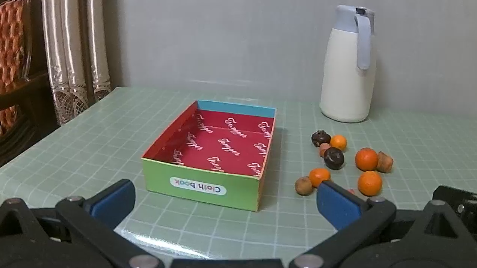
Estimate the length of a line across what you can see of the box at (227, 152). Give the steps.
Real span: about 18.5 cm
Edge pixels: (156, 139), (267, 160)
Apparent span = sqrt((267 - 156)^2 + (160 - 139)^2) = 113 px
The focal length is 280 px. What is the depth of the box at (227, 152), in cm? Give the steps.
Depth = focal length * real span / apparent span = 280 * 18.5 / 113 = 45.8 cm
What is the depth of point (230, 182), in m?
0.34
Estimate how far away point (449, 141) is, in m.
0.51
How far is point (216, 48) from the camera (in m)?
0.77
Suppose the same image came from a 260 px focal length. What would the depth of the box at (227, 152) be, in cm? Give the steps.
Depth = focal length * real span / apparent span = 260 * 18.5 / 113 = 42.6 cm
